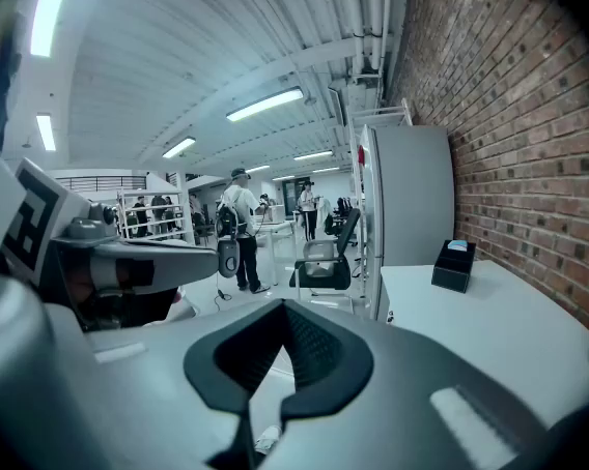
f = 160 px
Is pixel <172, 176> in excess of 6 m from the lens? (yes/no)
No.
Which has the larger distance to the camera, pixel <163, 228> or pixel <233, 201>?
Pixel <163, 228>.
Can you tell how much farther the camera is from pixel <145, 179> than from pixel <390, 238>? A rough figure will do.
Approximately 2.5 m.
please estimate depth for pixel <325, 176>
A rough figure will do.
Approximately 4.4 m.
What's the straight distance from pixel <163, 228> over to pixel <390, 238>? A rough figure will do.
Approximately 5.1 m.
Between pixel <233, 201> and pixel <325, 176>, what's the distance? A rough figure will do.
Approximately 3.5 m.
Give me the range from the camera to pixel <198, 298>. A rough figure will do.
Approximately 1.7 m.
